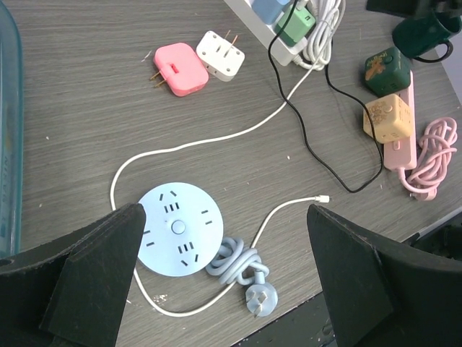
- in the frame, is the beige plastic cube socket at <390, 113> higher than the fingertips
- Yes.
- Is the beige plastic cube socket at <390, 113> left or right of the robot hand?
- Pretty sure it's right.
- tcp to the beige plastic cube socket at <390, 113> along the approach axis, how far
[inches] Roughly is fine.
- The beige plastic cube socket at <390, 113> is 11 inches ahead.
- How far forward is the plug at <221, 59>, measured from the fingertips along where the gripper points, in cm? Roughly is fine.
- It's 30 centimeters.
